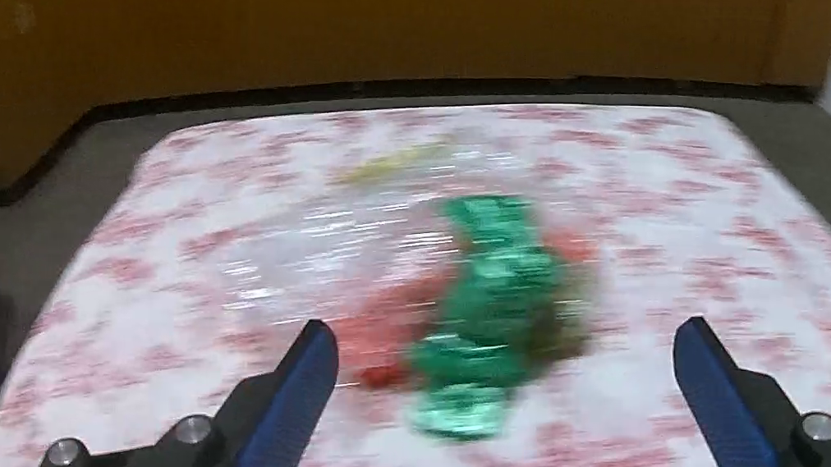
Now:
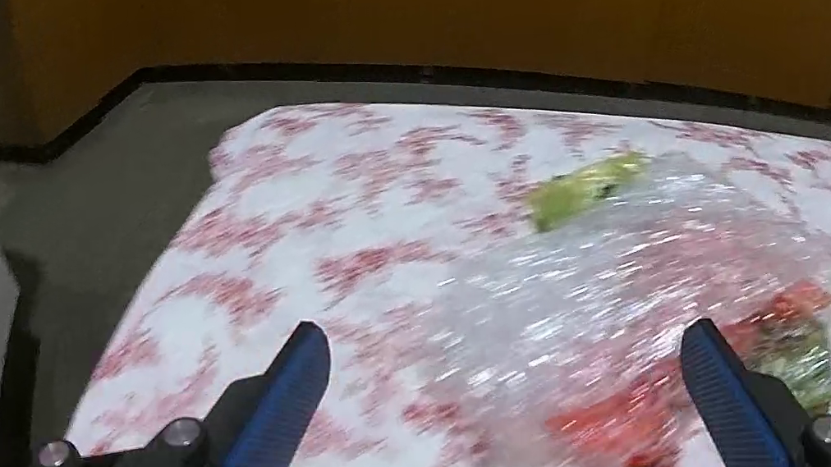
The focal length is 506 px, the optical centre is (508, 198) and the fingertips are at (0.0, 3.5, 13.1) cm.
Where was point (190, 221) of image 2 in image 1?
[98, 225]
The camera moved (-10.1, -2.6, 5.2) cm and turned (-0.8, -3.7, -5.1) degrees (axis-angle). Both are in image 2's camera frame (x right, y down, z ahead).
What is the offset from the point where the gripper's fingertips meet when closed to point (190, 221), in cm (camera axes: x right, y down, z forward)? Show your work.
Same point in image 1: (98, 225)
Lens distortion: too large to triangulate
Depth by eye ~ 26.1 cm
Right of the camera ~ -19.2 cm
Down from the camera ~ 1.4 cm
From the fingertips = (right, down, depth) - fingertips = (-19.2, 1.4, 26.1) - (0.0, 3.5, 13.1) = (-19.2, -2.1, 13.0) cm
Would the fingertips close on that exact spot? no
